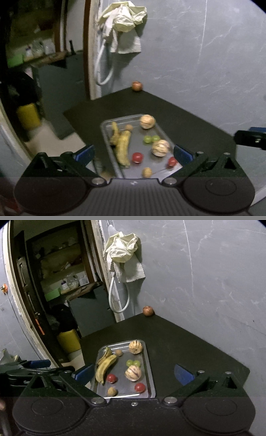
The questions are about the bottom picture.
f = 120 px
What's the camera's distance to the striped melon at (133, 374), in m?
0.363 m
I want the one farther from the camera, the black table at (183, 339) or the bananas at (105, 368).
the black table
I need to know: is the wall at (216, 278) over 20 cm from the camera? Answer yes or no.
yes
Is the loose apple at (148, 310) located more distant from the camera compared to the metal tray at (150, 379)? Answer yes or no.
yes
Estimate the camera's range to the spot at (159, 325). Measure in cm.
64.4 cm
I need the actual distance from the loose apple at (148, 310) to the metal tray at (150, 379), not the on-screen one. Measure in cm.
45.4 cm
